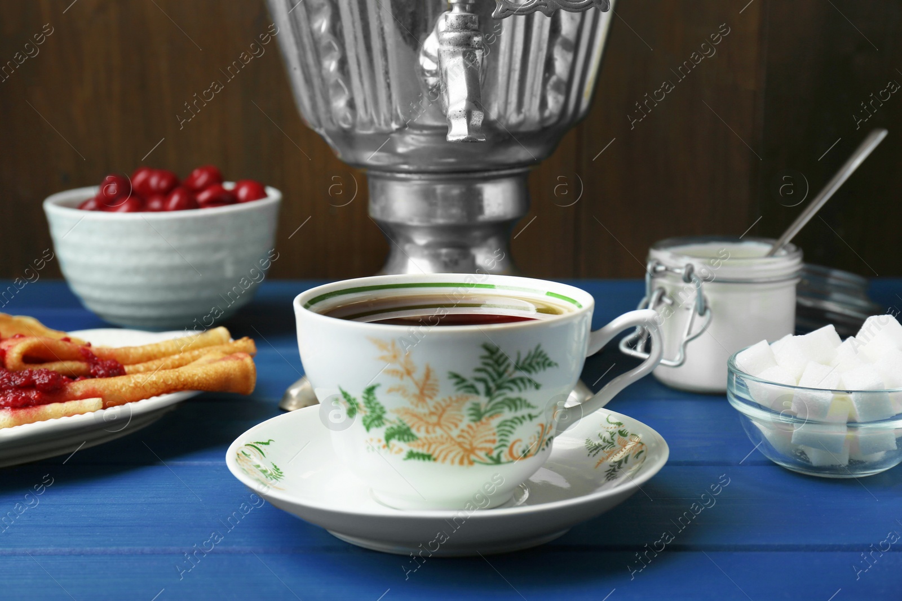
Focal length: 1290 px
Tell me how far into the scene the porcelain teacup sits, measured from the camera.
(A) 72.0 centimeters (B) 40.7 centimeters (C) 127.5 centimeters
B
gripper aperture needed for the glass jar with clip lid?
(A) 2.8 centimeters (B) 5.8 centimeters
B
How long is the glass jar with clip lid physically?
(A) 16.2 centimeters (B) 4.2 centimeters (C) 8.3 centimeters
C
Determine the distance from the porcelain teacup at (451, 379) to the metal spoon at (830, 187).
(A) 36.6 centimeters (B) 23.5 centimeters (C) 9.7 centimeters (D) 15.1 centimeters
B
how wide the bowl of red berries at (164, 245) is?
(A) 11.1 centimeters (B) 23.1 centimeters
A
